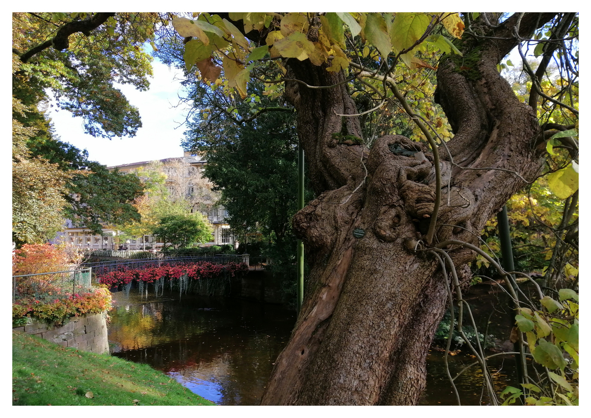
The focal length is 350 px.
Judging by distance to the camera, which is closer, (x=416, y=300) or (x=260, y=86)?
(x=416, y=300)

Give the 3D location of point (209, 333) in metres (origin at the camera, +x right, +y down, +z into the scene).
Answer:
(-1.97, 2.85, 7.98)

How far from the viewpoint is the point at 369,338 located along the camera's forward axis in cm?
106

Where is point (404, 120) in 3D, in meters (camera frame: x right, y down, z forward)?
(1.00, -0.81, 3.19)

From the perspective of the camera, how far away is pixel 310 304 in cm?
127

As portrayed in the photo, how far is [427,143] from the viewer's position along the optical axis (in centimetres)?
235

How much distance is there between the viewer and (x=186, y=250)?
13.6 meters

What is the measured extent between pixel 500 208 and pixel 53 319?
19.0 ft

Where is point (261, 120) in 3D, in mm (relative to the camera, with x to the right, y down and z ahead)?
(-811, -2109, 8328)

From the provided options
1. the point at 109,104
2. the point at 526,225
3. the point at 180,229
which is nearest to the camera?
the point at 526,225

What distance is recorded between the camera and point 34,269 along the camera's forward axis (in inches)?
223

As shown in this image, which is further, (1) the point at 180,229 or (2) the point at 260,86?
(1) the point at 180,229

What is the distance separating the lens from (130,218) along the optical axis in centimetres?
926

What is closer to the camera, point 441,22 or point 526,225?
point 441,22

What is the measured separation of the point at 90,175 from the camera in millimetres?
8602

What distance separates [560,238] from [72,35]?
524 cm

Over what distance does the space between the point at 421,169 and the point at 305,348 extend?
2.62 feet

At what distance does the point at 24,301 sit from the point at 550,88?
252 inches

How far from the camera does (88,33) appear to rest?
240 cm

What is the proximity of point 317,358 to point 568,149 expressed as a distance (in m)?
1.38

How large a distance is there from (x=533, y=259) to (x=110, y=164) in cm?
1012

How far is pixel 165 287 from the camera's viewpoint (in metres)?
11.6

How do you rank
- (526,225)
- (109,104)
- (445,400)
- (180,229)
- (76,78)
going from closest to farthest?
(445,400), (526,225), (76,78), (109,104), (180,229)
